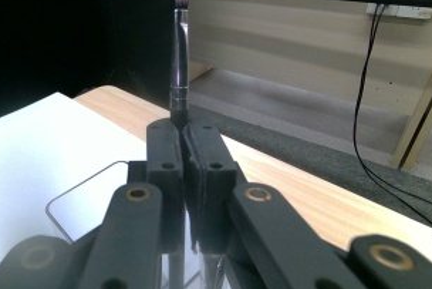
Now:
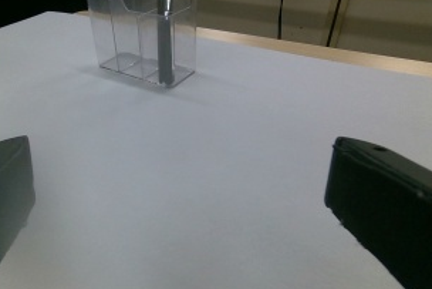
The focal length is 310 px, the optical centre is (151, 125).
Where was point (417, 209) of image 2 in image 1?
on the gripper
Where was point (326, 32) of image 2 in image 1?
[428, 92]
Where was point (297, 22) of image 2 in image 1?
[387, 75]
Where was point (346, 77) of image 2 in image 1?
out of view
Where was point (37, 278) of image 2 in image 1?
out of view
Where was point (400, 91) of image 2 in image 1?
out of view
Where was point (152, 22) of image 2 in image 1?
out of view
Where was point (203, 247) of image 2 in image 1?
out of view
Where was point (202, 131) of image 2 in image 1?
out of view
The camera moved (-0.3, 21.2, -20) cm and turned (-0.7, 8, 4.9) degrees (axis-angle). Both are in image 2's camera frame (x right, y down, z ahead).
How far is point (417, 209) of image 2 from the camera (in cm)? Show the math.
Match in image 1: it moves with the camera, so can't triangulate
Depth ≈ 6.2 cm
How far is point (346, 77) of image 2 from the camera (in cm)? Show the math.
Match in image 1: out of view, so can't triangulate
Depth ≈ 35.5 cm
